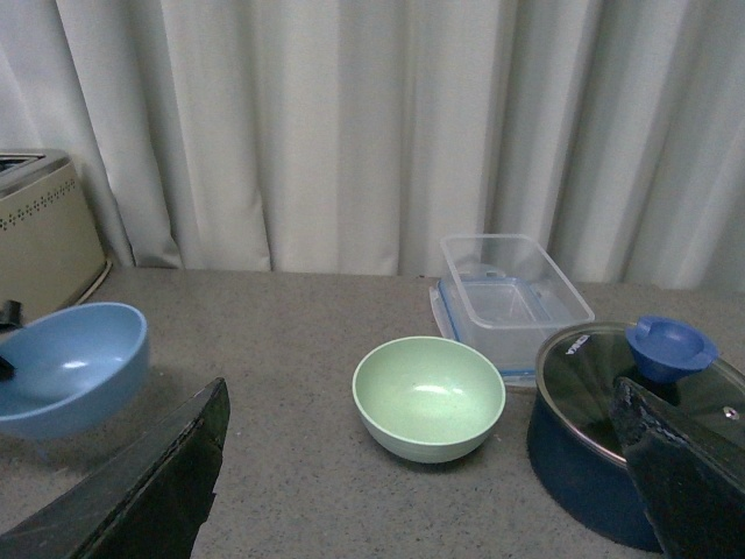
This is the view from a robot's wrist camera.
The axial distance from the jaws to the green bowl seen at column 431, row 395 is 278mm.
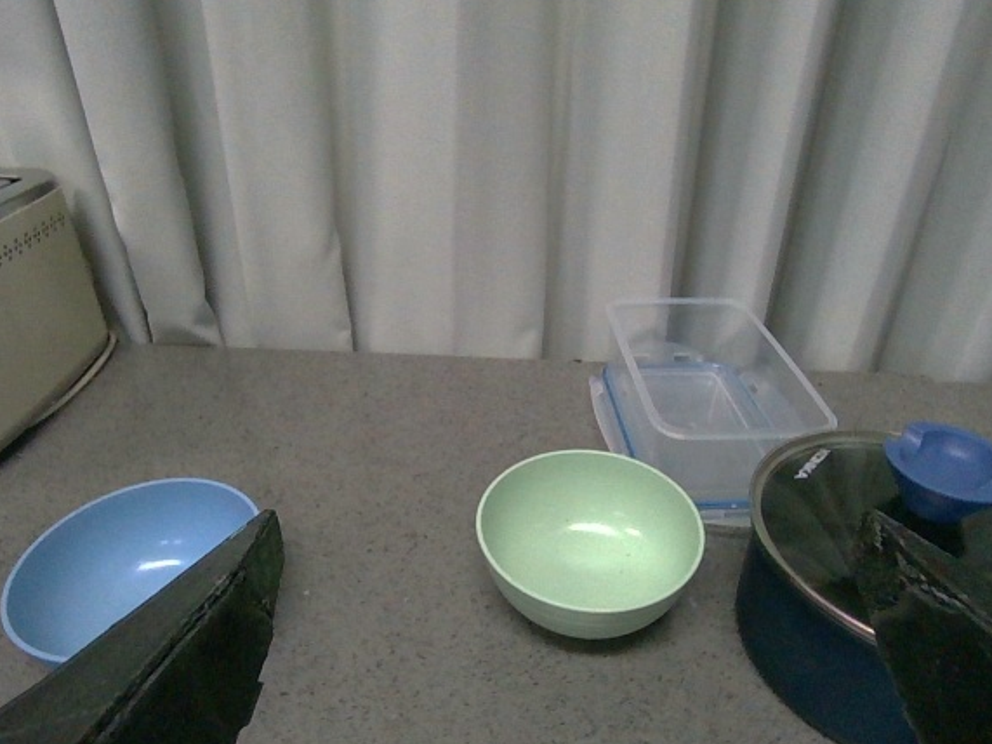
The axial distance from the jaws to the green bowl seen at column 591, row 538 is 278mm.
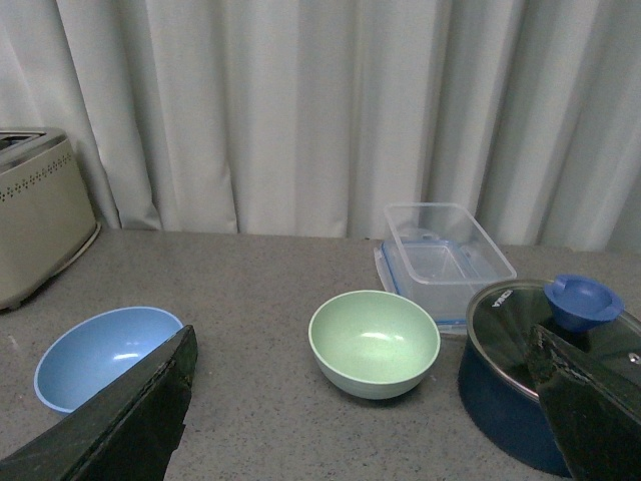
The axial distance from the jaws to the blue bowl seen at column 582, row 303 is 196mm.
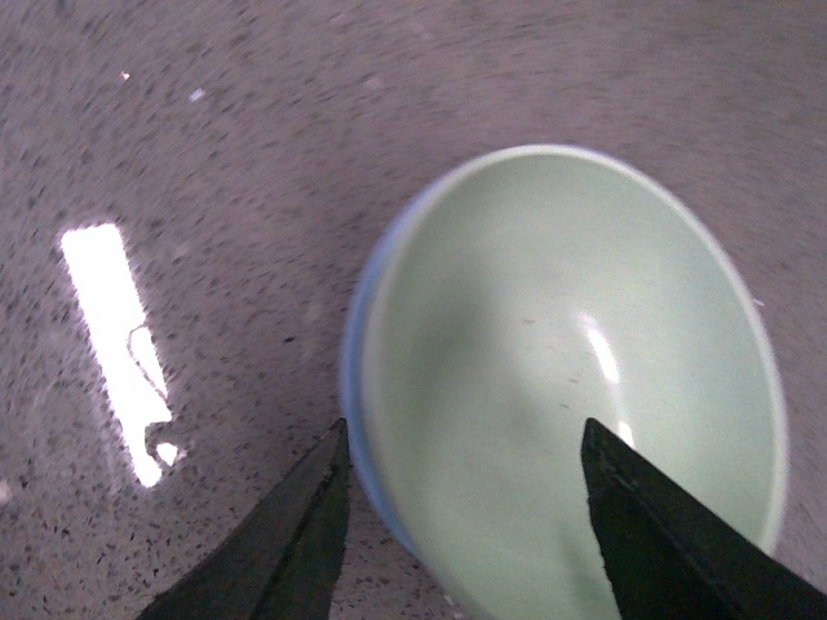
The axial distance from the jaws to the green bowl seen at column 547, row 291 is 103mm.
